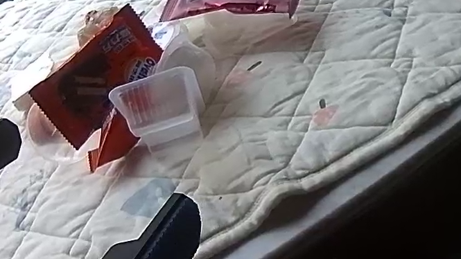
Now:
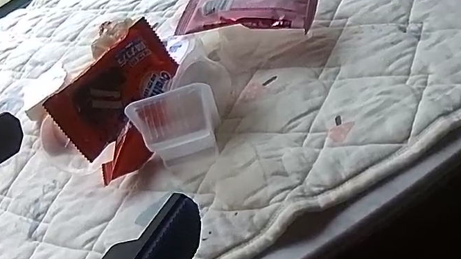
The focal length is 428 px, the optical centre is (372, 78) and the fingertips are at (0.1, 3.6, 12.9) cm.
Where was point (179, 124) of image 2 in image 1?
[162, 109]
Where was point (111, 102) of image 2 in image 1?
[96, 88]
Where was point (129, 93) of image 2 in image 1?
[114, 80]
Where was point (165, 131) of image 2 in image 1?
[149, 115]
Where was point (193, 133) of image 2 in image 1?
[176, 117]
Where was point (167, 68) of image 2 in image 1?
[152, 54]
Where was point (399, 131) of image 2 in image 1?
[384, 114]
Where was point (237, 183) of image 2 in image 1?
[221, 168]
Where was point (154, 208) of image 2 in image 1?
[142, 197]
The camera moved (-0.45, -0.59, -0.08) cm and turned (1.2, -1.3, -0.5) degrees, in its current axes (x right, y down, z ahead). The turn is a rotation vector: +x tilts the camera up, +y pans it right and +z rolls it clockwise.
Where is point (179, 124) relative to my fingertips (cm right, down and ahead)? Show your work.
Match in image 1: (162, 109)
Lens distortion: too large to triangulate
Depth ≈ 25.4 cm
Right of the camera ≈ -12.4 cm
Down from the camera ≈ 3.0 cm
Offset = (right, down, depth) − fingertips = (-12.4, 3.0, 25.4) − (0.1, 3.6, 12.9) = (-12.5, -0.6, 12.5) cm
Would closing now pinch that exact spot? no
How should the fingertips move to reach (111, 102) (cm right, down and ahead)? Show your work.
Match in image 1: (96, 88)
Lens distortion: too large to triangulate
Depth ≈ 28.9 cm
Right of the camera ≈ -20.4 cm
Down from the camera ≈ 1.9 cm
Offset = (right, down, depth) − fingertips = (-20.4, 1.9, 28.9) − (0.1, 3.6, 12.9) = (-20.5, -1.7, 16.0) cm
Would closing now pinch that exact spot? no
